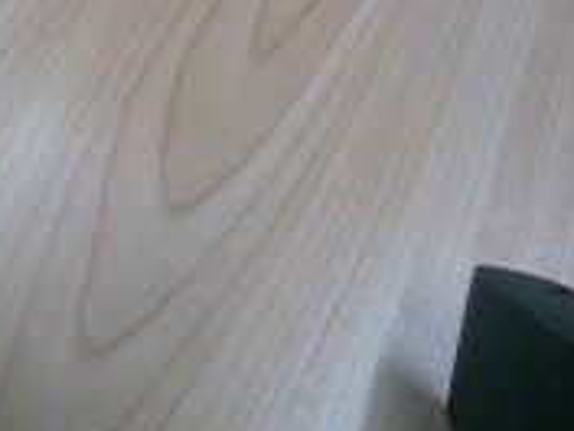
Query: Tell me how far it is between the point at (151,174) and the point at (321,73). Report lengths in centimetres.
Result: 4.1
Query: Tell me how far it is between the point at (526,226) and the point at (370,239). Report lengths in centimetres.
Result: 2.7
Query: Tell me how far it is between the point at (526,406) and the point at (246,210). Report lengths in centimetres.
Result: 5.6
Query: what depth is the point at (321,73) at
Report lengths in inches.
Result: 5.6
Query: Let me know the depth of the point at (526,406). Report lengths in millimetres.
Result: 84
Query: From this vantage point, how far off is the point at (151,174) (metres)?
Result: 0.123
